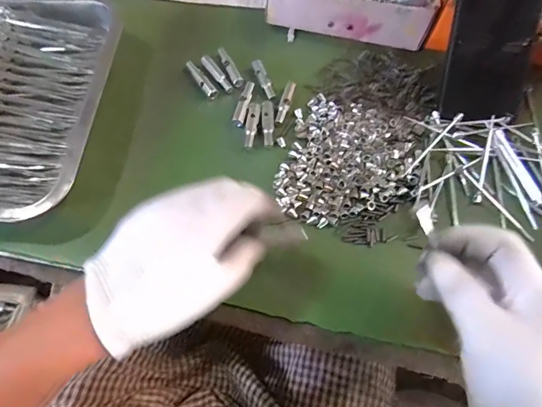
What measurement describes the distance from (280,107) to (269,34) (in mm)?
109

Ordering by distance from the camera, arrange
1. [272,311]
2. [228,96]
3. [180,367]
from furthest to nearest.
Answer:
[180,367] > [228,96] > [272,311]

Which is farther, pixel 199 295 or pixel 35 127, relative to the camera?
pixel 35 127

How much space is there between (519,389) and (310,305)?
0.15m

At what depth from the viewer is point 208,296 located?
23.8cm

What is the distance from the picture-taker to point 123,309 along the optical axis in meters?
0.21

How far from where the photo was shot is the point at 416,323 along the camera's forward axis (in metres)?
0.30

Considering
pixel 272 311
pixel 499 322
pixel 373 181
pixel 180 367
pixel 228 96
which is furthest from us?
pixel 180 367

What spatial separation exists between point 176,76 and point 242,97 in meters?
0.08

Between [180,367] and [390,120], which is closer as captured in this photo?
[390,120]

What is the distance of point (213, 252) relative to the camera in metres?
0.24

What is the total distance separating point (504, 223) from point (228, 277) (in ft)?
0.84

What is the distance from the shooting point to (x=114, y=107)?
383 mm

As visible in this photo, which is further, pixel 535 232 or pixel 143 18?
pixel 143 18

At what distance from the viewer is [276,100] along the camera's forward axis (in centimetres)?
38.2

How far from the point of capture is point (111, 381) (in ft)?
1.29

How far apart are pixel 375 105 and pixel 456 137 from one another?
0.08 meters

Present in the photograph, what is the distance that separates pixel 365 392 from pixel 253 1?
46.5 cm

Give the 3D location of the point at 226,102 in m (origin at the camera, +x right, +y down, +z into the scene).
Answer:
(-0.046, -0.104, 0.384)

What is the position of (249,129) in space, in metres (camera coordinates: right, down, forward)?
(-0.021, -0.073, 0.367)

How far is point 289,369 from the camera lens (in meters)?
0.43

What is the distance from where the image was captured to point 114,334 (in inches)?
8.35

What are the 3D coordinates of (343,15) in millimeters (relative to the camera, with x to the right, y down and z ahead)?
(77, -199, 394)
